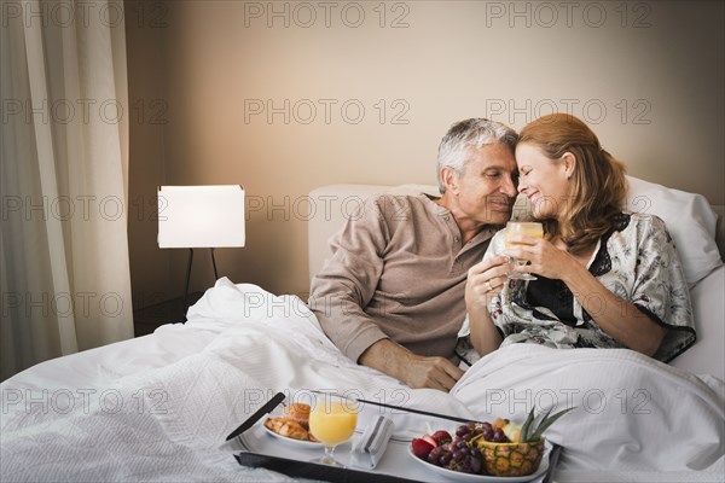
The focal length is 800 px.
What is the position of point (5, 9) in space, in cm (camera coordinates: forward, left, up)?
(299, 134, 87)

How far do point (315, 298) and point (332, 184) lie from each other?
1167 mm

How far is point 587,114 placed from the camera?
2924 mm

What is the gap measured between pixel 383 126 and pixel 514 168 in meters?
0.98

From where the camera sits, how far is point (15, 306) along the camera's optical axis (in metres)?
3.11

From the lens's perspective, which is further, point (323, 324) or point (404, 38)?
point (404, 38)

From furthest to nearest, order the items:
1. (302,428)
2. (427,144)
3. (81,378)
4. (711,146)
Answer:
(427,144) > (711,146) > (81,378) > (302,428)

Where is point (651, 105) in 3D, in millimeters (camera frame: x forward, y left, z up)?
(2818, -1024, 481)

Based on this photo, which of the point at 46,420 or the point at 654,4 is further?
the point at 654,4

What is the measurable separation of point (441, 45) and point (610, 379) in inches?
73.5

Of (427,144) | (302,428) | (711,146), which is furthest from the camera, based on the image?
(427,144)

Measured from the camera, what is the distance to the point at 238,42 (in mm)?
3635

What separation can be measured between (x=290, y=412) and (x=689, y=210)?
4.54 ft

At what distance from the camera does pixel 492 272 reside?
2.13 m

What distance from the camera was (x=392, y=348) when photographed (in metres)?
2.22

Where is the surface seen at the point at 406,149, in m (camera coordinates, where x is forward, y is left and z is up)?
(3.29, -0.18, 0.38)

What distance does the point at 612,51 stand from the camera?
287cm

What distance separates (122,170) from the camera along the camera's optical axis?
3467mm

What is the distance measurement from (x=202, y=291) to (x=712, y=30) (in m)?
2.53

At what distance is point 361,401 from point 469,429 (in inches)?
13.7

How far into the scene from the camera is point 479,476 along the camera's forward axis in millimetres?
1354

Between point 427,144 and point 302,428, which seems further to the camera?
point 427,144

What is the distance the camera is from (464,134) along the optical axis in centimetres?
251
